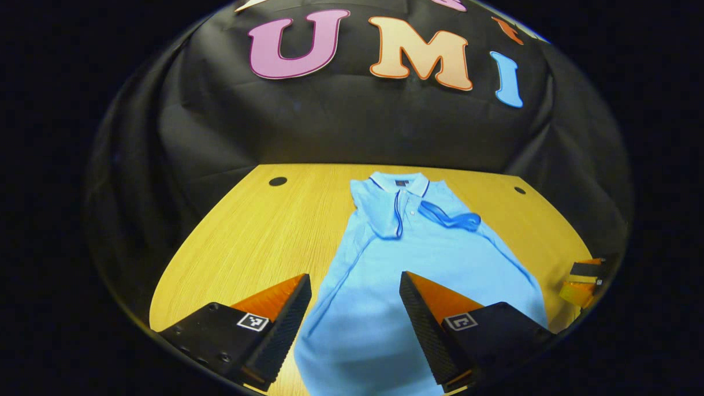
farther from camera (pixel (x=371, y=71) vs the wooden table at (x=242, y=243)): Pixel (x=371, y=71).
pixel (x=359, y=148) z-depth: 57.1 centimetres.
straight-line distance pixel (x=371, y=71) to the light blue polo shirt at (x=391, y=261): 53.5 centimetres.
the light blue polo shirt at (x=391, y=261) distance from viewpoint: 25.4 centimetres.
